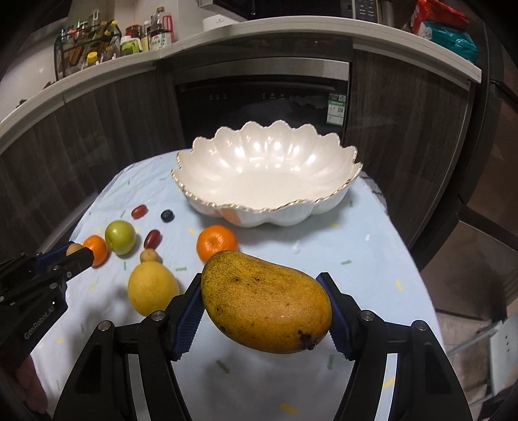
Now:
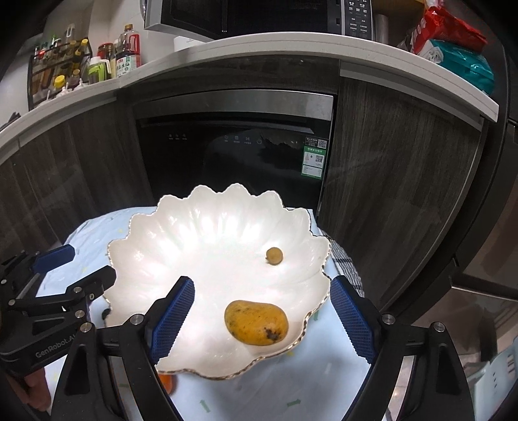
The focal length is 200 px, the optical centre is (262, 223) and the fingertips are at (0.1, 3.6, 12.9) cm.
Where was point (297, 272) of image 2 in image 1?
[332, 174]
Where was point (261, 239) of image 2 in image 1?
[301, 157]
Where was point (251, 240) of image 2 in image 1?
[293, 159]
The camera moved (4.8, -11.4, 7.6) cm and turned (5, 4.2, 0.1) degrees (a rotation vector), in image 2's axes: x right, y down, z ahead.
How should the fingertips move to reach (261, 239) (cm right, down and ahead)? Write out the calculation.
Match in image 1: (301, 157)
Lens distortion: small
Corrected for the turn = (301, 157) rotated by (-5, -4.2, -0.1) degrees = (285, 176)
Parallax in y = 176 - 239 = -63 px
Pixels from centre = 176 - 223 = -47 px
Depth = (focal length * move down - pixels from centre * move ahead) / parallax = (200 * (-11.4) - (-47) * 7.6) / (-63) = (-2280 - (-357.2)) / (-63) = -1922.8 / (-63) = 30.5 cm
Right of the camera = (x - centre x) * depth / focal length = (261 - 262) * 30.5 / 200 = -0.2 cm
Down from the camera = (y - centre y) * depth / focal length = (239 - 223) * 30.5 / 200 = 2.4 cm
Offset = (right, down, depth) - fingertips = (-0.2, 2.4, 30.5) - (0.1, 3.6, 12.9) = (-0.3, -1.2, 17.6) cm
Between the fingers? no
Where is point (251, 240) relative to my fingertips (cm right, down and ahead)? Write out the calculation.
Match in image 1: (293, 159)
Lens distortion: small
Corrected for the turn = (293, 159) rotated by (-5, -4.2, -0.1) degrees = (277, 178)
Parallax in y = 178 - 240 = -62 px
Pixels from centre = 178 - 223 = -45 px
Depth = (focal length * move down - pixels from centre * move ahead) / parallax = (200 * (-11.4) - (-45) * 7.6) / (-62) = (-2280 - (-342)) / (-62) = -1938 / (-62) = 31.3 cm
Right of the camera = (x - centre x) * depth / focal length = (251 - 262) * 31.3 / 200 = -1.7 cm
Down from the camera = (y - centre y) * depth / focal length = (240 - 223) * 31.3 / 200 = 2.7 cm
Offset = (right, down, depth) - fingertips = (-1.7, 2.7, 31.3) - (0.1, 3.6, 12.9) = (-1.8, -0.9, 18.4) cm
Between the fingers? no
